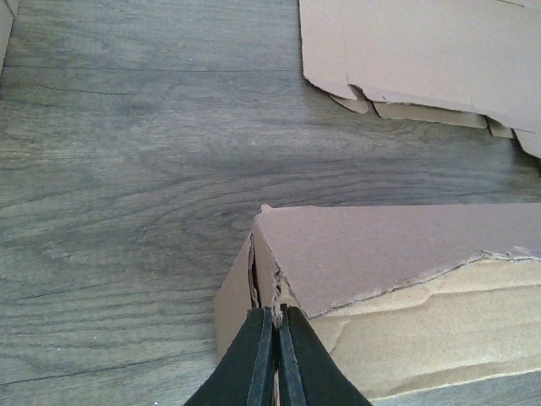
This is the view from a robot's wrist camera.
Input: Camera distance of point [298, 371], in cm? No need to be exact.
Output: 6 cm.
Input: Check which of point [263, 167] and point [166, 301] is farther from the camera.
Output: Point [263, 167].
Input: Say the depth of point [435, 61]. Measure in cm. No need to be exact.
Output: 47 cm.
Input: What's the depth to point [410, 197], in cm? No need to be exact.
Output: 37 cm.
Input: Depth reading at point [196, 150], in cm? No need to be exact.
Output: 33 cm.
